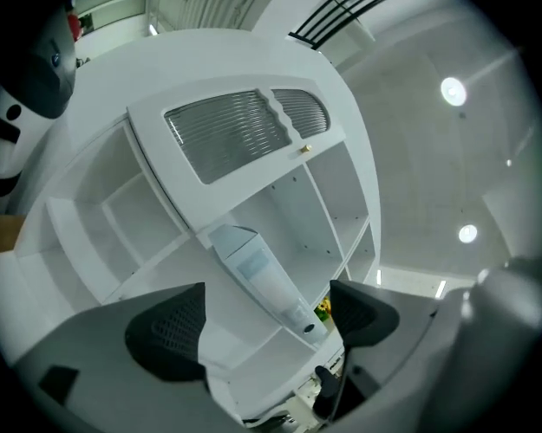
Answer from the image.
(1) Tell me: the spot at (167, 117) or the spot at (308, 220), which is nearer the camera?
Solution: The spot at (167, 117).
(2) Could you check if the spot at (287, 168) is closer to the camera than 740 mm? Yes or no?
Solution: Yes.
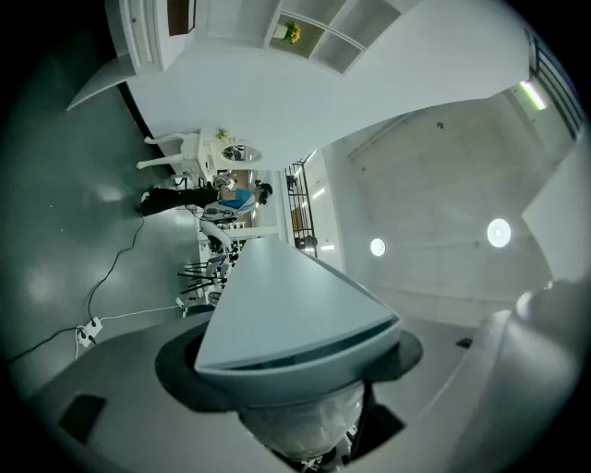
(3) Tell me: the spot at (337, 149) or the spot at (217, 260), which is nearer the camera?
Solution: The spot at (217, 260).
(4) Could you check if the spot at (375, 167) is closer to the camera than 1900 mm? Yes or no?
Solution: No.
